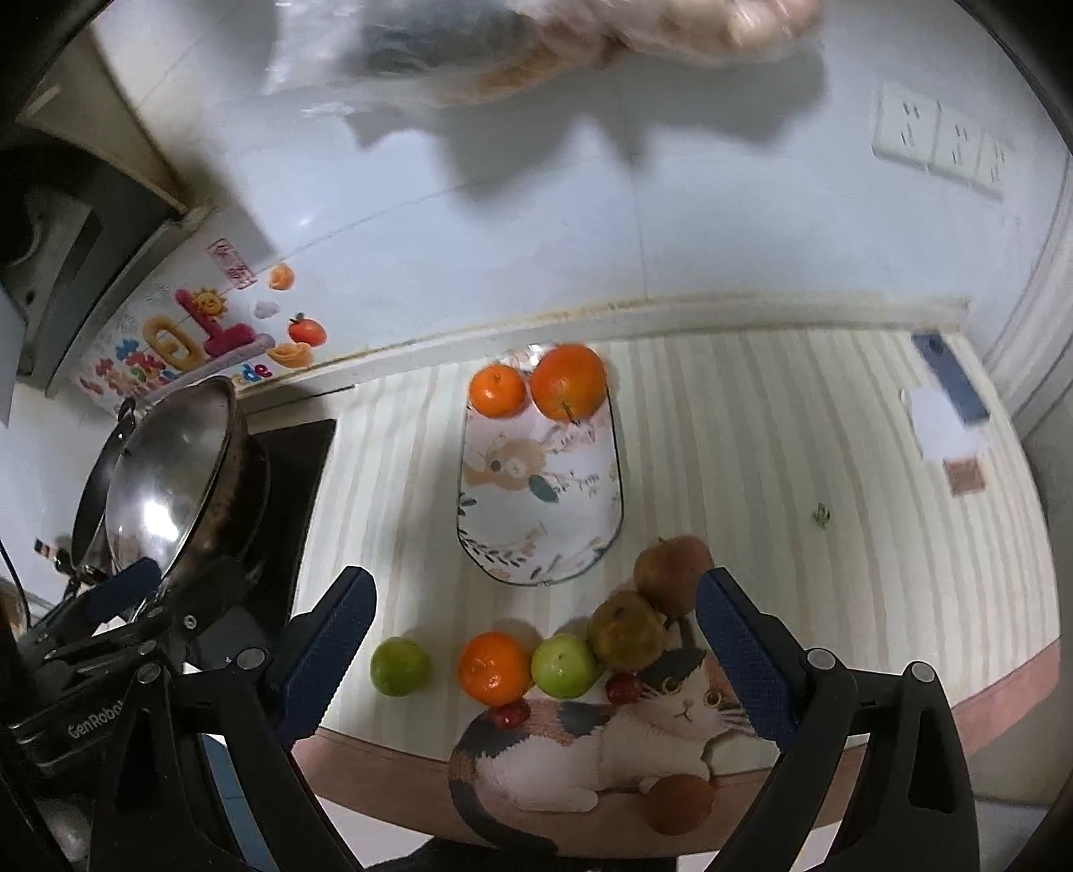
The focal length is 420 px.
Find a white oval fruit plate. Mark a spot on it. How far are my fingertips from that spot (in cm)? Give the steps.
Where the fingertips would meet: at (536, 569), depth ~ 12.9 cm
White oval fruit plate: at (538, 482), depth ~ 41.2 cm
Forward = object depth - fingertip depth = 41.2 - 12.9 = 28.3 cm
Right of the fingertips ~ 0.4 cm
Down from the fingertips ~ -0.9 cm
Straight-line distance = sqrt(forward**2 + right**2 + down**2) = sqrt(28.3**2 + 0.4**2 + (-0.9)**2) = 28.3 cm
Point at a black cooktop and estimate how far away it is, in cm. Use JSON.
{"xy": [255, 622], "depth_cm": 41.3}
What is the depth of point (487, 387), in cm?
42.7
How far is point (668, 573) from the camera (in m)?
0.291
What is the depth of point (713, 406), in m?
0.411
